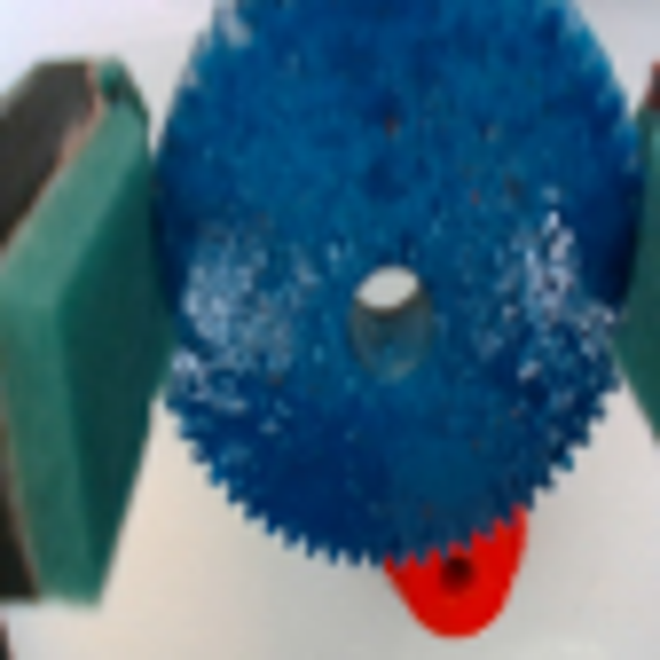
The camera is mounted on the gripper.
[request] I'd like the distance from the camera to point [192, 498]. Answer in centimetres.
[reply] 32.2 centimetres.
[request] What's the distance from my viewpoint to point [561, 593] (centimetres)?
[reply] 37.5 centimetres.
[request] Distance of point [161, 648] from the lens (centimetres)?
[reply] 34.9 centimetres.
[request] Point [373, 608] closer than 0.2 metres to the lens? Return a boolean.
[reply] False
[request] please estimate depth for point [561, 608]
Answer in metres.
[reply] 0.380 metres.
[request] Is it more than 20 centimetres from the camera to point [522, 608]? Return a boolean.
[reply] True
